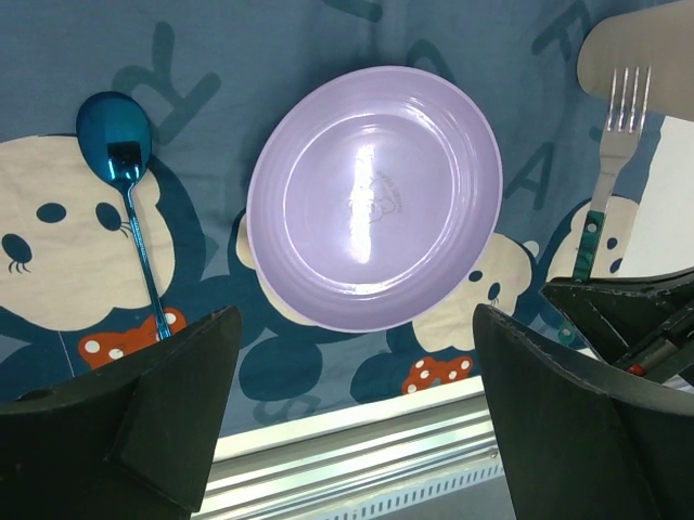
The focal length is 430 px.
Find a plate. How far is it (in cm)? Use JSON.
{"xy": [374, 192], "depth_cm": 32.4}
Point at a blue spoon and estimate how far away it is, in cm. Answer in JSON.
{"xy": [114, 135], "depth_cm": 25.0}
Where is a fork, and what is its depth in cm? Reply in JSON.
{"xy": [622, 130], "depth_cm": 32.2}
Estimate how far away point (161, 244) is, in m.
0.29
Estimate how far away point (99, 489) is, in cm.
7.1
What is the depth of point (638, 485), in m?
0.06
